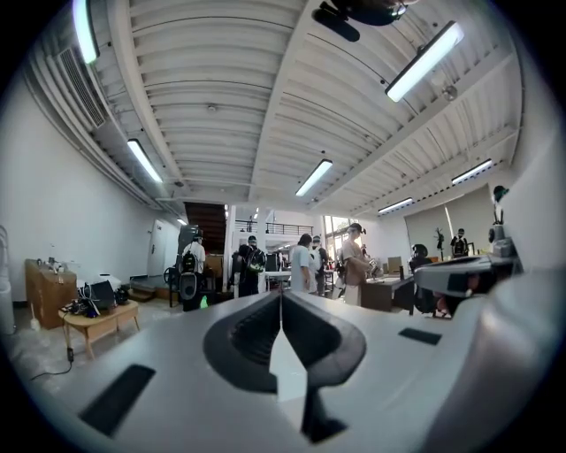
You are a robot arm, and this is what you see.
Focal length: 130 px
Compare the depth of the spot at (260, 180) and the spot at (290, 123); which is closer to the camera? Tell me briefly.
The spot at (290, 123), it seems.

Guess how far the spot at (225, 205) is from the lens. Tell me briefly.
About 12.7 feet.

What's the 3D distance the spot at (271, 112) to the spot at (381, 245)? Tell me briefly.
roughly 20.1 feet

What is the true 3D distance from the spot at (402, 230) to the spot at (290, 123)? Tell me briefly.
Looks like 18.0 feet.

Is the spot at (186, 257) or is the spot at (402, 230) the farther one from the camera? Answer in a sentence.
The spot at (402, 230) is the more distant one.

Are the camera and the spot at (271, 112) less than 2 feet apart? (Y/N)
N

